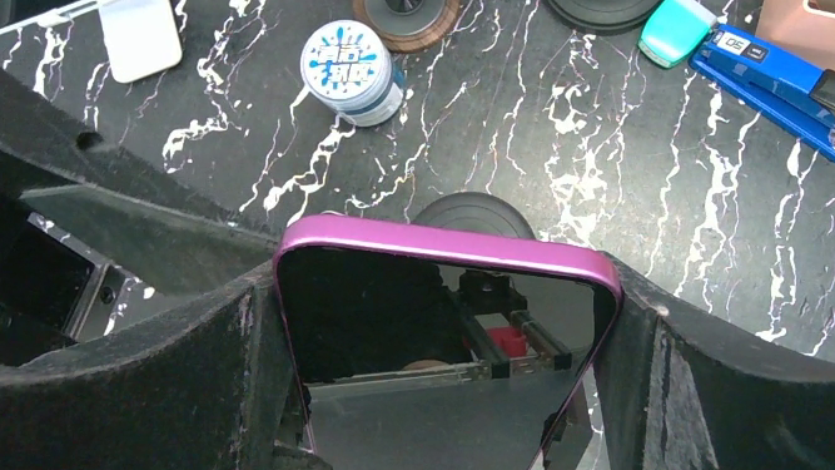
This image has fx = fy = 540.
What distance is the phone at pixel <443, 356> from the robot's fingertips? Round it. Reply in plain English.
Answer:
Right now, the phone at pixel <443, 356> is 3cm from the gripper tips.
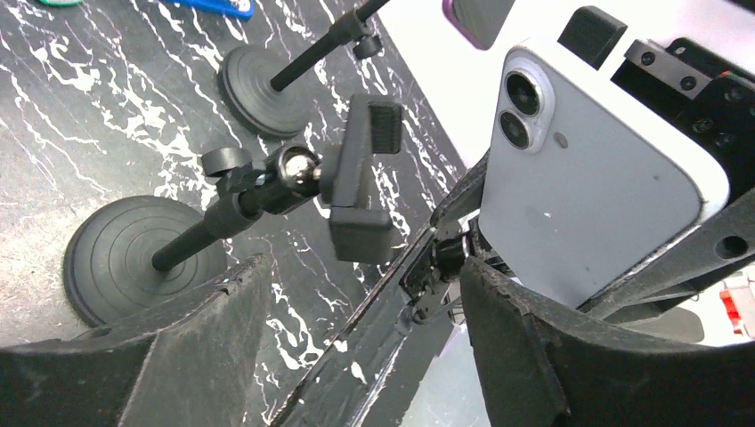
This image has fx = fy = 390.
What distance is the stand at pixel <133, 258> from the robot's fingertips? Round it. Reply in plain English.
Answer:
Right now, the stand at pixel <133, 258> is 22cm from the gripper tips.
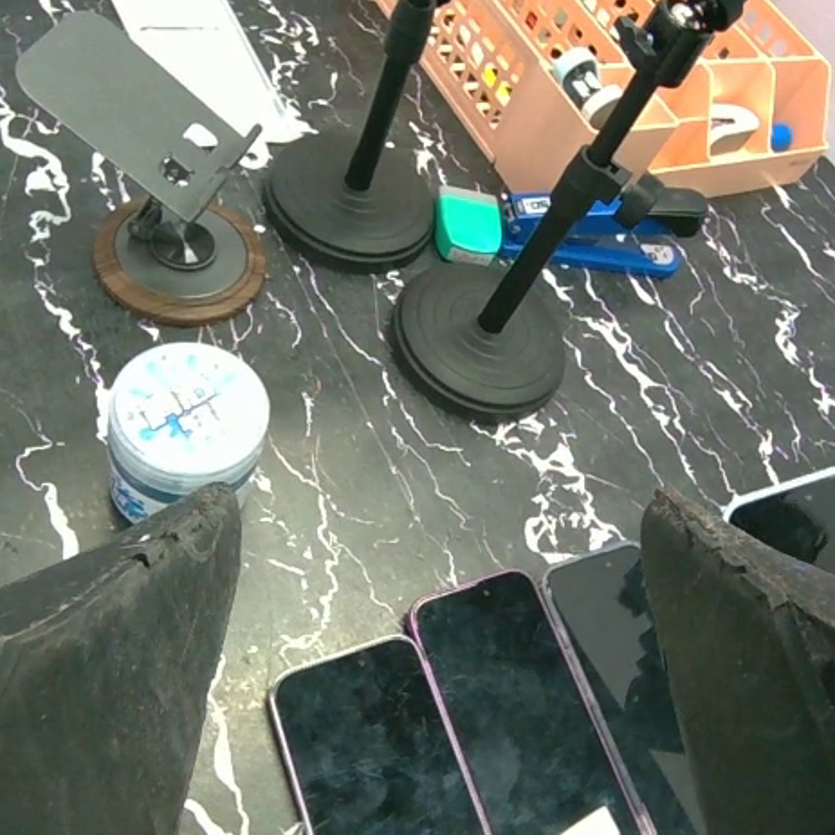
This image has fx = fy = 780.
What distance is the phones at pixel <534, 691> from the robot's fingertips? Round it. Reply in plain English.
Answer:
Right now, the phones at pixel <534, 691> is 25cm from the gripper tips.
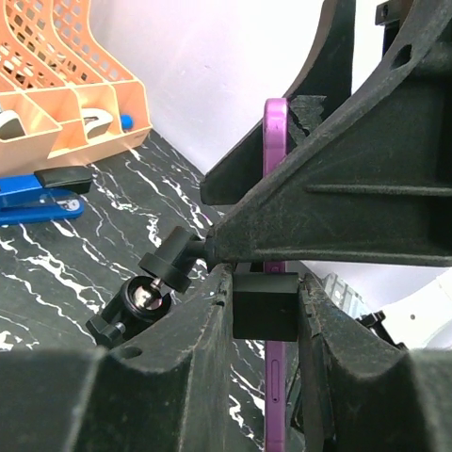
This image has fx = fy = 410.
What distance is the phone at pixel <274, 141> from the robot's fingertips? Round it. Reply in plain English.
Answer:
Right now, the phone at pixel <274, 141> is 5cm from the gripper tips.
